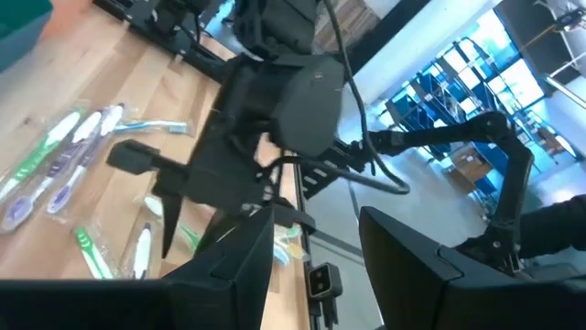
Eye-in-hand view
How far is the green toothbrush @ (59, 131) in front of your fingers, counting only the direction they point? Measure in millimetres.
~233 millimeters
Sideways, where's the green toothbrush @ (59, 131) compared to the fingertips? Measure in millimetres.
280 millimeters left
